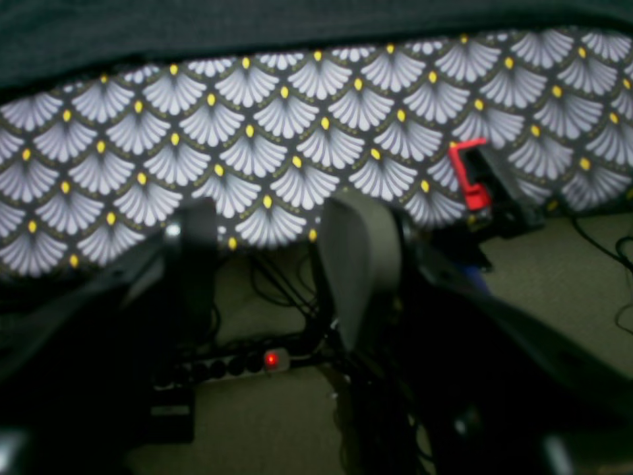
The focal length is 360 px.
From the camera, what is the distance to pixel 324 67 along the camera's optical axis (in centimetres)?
18.5

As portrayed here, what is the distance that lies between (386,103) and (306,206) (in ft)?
0.216

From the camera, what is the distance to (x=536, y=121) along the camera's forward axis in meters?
0.183

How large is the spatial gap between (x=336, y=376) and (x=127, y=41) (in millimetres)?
842

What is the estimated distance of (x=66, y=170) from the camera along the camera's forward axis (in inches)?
6.62

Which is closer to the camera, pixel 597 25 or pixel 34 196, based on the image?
pixel 34 196

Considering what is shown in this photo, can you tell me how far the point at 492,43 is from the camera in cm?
19.1

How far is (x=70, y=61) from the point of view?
176mm

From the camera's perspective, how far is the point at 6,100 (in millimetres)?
173

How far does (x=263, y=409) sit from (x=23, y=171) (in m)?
0.822

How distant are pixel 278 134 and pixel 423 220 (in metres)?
0.082

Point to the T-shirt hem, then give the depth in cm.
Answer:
[116,33], 18.1 cm

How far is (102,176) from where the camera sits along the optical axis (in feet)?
0.554

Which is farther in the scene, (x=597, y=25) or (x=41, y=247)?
(x=597, y=25)

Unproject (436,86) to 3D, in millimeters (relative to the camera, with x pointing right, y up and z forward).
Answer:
(59, 75, 186)

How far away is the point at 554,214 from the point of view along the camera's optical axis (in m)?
0.181

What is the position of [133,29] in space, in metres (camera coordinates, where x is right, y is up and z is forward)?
(-0.097, 0.111, 0.182)
